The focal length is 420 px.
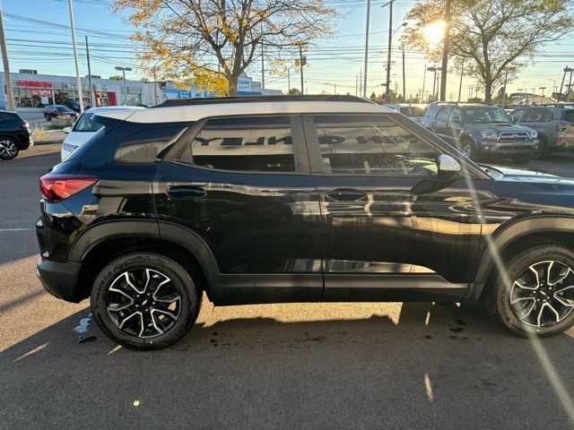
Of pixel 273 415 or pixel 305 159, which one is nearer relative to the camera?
pixel 273 415

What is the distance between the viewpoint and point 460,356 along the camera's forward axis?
3072 mm

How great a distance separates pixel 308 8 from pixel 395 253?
15.3 m

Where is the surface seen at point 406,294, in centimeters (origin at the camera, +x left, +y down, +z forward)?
(-88, 58, 308)

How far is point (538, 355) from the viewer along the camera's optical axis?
3.09m

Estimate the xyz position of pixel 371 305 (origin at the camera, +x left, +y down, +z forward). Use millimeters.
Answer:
(-790, 841, 3908)

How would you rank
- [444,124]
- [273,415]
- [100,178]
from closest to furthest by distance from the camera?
[273,415]
[100,178]
[444,124]

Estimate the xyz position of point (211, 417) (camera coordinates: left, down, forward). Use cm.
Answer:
(45, 119, 246)

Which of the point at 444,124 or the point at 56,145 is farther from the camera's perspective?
the point at 56,145

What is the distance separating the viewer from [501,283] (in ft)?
10.3

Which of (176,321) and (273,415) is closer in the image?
(273,415)

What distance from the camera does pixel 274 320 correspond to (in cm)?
363

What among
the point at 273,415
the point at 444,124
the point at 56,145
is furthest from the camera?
the point at 56,145

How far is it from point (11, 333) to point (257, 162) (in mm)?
2447

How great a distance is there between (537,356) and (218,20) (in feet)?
50.5

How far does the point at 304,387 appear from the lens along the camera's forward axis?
2.73 m

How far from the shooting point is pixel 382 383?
2762 mm

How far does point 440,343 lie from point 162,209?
7.65ft

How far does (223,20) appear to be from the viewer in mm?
15258

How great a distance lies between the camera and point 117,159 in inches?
118

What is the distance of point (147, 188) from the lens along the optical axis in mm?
2922

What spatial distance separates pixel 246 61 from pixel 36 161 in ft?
28.2

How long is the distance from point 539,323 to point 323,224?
1.90m
